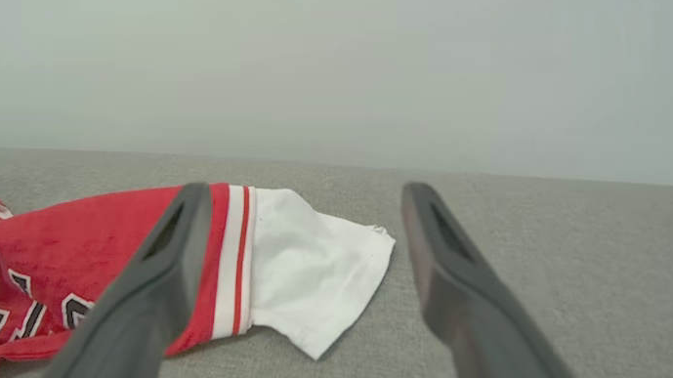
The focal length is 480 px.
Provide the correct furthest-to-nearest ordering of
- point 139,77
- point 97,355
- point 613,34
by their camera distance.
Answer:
point 139,77 > point 613,34 > point 97,355

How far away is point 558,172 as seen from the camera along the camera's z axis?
626 millimetres

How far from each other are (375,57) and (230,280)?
0.396 meters

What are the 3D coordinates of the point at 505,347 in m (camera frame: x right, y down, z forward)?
(0.024, 0.023, 0.072)

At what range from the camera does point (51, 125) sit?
67.2 cm

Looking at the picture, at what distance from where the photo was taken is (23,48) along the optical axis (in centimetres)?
61.8

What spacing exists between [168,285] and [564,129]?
61.0cm

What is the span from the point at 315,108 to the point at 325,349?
1.364 ft

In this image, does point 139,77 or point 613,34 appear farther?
point 139,77

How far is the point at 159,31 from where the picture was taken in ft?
1.935

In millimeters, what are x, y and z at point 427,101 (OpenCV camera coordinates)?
(113, -111, 601)

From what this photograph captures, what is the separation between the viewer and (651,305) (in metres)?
0.296

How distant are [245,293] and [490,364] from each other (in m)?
0.209

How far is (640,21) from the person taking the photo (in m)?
0.535

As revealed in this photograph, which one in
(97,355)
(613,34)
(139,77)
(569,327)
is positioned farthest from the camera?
(139,77)

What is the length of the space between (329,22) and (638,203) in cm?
36.9

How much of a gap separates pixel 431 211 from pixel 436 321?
0.070 feet

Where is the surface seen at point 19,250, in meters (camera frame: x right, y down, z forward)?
(-0.162, 0.032, 0.231)

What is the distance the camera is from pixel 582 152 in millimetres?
613

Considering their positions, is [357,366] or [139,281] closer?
[139,281]

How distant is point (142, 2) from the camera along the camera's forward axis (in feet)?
1.883

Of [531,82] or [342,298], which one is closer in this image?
[342,298]

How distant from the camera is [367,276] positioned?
11.51 inches
